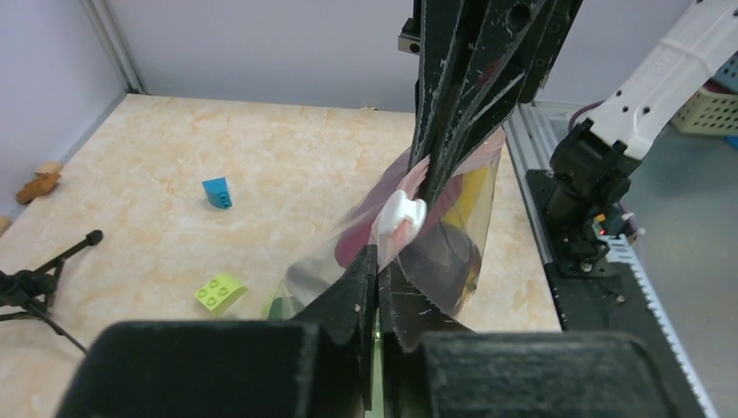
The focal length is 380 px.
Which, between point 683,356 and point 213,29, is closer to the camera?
point 683,356

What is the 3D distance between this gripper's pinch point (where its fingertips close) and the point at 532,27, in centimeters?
11.4

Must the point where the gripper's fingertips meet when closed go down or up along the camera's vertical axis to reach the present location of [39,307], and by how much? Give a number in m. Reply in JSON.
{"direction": "down", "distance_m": 0.082}

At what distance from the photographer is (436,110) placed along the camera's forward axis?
151 mm

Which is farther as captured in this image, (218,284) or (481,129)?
(218,284)

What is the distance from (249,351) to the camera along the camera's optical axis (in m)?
0.032

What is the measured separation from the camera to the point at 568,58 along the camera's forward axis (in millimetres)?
696

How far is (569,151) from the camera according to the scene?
451 millimetres

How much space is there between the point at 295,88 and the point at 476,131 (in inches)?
25.68

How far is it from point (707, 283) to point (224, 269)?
24.55 inches

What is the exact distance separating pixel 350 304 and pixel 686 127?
86.5 centimetres

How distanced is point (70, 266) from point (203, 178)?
0.644ft

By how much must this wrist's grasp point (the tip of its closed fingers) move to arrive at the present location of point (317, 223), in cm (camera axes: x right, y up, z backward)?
(-8.0, 0.0, -37.4)

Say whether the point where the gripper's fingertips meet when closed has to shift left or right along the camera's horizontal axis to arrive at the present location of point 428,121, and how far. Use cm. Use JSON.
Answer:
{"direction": "right", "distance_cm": 2.2}

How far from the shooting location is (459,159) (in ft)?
0.555

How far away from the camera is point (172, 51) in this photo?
70.8 centimetres

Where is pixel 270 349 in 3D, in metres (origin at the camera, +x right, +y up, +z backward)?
(-0.009, -0.012, -0.032)

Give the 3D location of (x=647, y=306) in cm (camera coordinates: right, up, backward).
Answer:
(33.2, -11.8, -45.4)

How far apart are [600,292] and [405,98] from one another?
19.68 inches

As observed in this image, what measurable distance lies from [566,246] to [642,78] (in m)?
0.218

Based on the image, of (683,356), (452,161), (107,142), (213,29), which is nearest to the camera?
(452,161)

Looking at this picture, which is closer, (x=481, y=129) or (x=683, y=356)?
(x=481, y=129)

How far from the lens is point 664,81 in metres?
0.385

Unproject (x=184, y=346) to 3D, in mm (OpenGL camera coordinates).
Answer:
(-16, -12, -32)

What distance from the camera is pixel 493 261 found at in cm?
49.6

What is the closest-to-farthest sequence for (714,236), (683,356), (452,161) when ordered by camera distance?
(452,161) → (683,356) → (714,236)

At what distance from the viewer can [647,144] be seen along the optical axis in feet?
1.346
